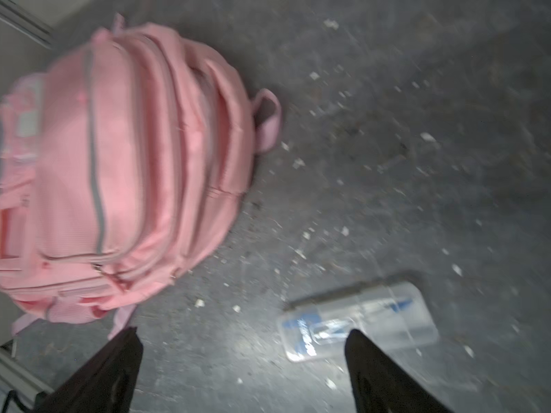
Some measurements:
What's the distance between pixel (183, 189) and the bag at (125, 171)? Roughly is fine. Around 5 centimeters.
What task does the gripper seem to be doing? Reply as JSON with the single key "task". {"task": "picking up the clear case from the floor"}
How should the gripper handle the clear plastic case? Grip it gently across its narrow sides so the plastic doesn't crack or pop open.
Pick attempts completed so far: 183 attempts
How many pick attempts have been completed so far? 183 attempts have been completed so far.
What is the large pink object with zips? It is a pink backpack.
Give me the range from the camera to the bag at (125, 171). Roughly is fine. Around 19 centimeters.
